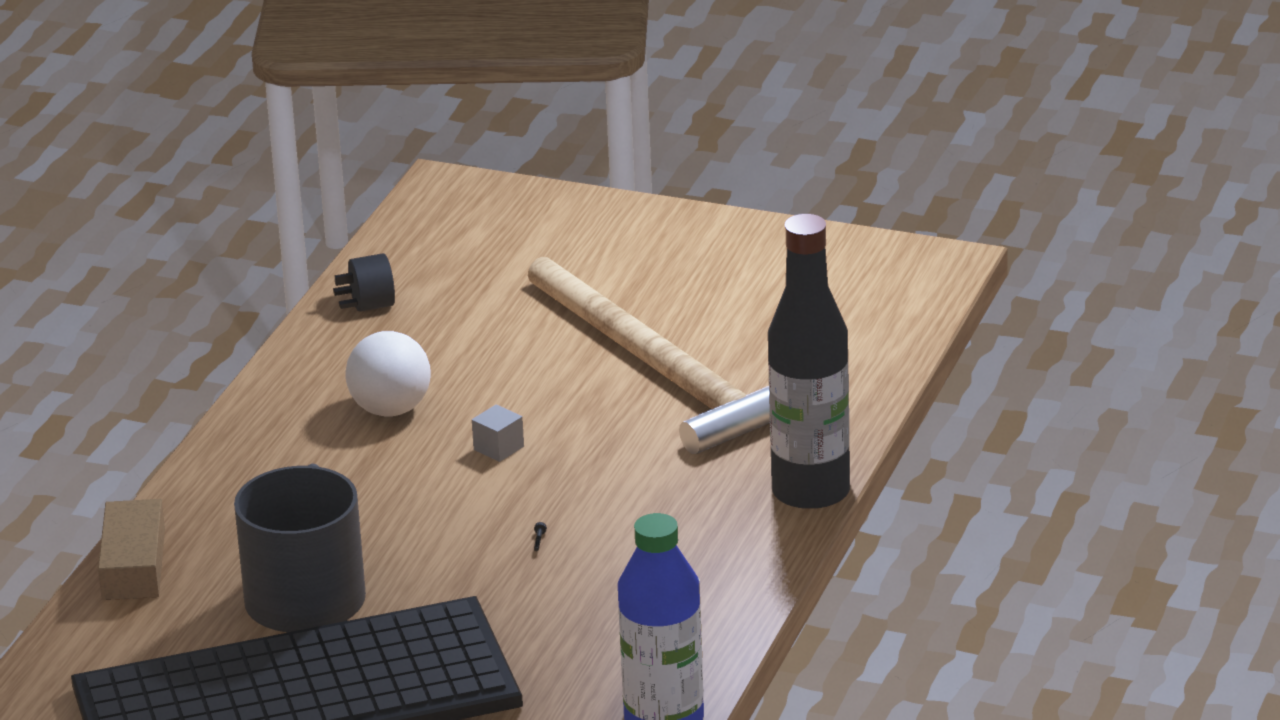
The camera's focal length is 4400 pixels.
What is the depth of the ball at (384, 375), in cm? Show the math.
Actual size ≈ 6.6 cm
Edges: (357, 403), (417, 343)
Size in the image = √((417 − 357)² + (403 − 343)²) = 85 px
Depth = focal length × actual size / size in the image = 4400 × 6.6 / 85 = 341.6 cm
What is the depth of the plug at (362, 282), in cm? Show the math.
Actual size ≈ 4.3 cm
Edges: (358, 257), (367, 309)
Size in the image = √((367 − 358)² + (309 − 257)²) = 53 px
Depth = focal length × actual size / size in the image = 4400 × 4.3 / 53 = 357.0 cm
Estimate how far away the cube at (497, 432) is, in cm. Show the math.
Actual size ≈ 4.6 cm
Edges: (496, 404), (499, 461)
Size in the image = √((499 − 496)² + (461 − 404)²) = 57 px
Depth = focal length × actual size / size in the image = 4400 × 4.6 / 57 = 355.1 cm
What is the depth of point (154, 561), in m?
3.25
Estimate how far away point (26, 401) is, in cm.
517.7
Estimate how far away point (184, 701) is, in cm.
312.1
